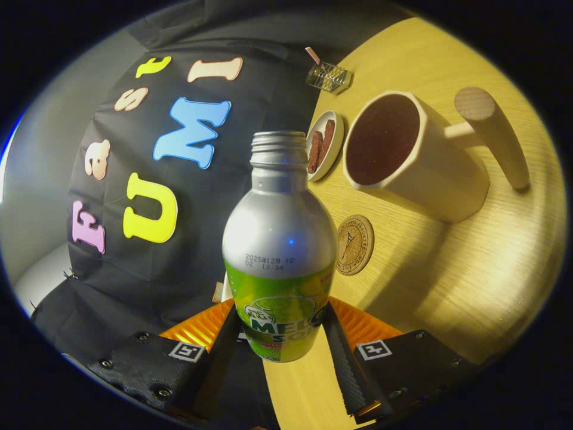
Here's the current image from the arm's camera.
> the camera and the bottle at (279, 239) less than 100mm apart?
Yes
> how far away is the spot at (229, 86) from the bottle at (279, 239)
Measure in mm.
878mm
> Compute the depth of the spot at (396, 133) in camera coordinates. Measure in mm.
145mm
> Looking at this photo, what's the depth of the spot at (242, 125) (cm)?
67.9cm
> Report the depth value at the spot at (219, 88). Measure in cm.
63.1cm
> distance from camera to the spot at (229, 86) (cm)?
63.5cm
